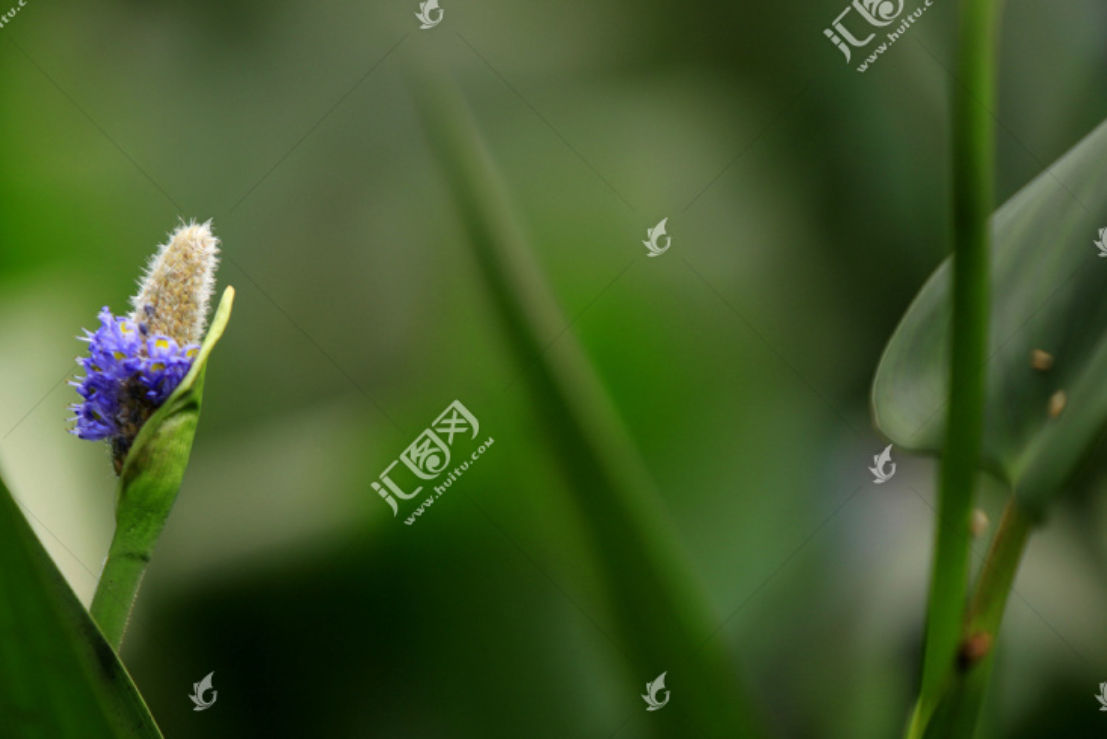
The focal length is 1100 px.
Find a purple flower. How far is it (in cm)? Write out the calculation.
Pixel: (124, 381)
Edge pixels: (97, 439), (147, 325)
Apparent size = sqrt((147 - 97)**2 + (439 - 325)**2) = 124 px
Actual size ~ 2.9 cm
Distance from the camera = focal length * actual size / apparent size = 1100 * 2.9 / 124 = 25.7 cm
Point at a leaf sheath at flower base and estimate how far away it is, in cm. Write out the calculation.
Pixel: (153, 487)
Edge pixels: (101, 629), (228, 287)
Apparent size = sqrt((228 - 101)**2 + (629 - 287)**2) = 365 px
Actual size ~ 7.7 cm
Distance from the camera = focal length * actual size / apparent size = 1100 * 7.7 / 365 = 23.2 cm
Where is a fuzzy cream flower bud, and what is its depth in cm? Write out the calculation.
Pixel: (178, 286)
Edge pixels: (163, 333), (198, 225)
Apparent size = sqrt((198 - 163)**2 + (333 - 225)**2) = 114 px
Actual size ~ 2.7 cm
Distance from the camera = focal length * actual size / apparent size = 1100 * 2.7 / 114 = 26.1 cm
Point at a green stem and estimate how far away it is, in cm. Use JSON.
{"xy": [958, 706], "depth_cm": 25.1}
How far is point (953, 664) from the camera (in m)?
0.25
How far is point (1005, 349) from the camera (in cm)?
29.4
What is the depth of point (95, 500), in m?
0.40
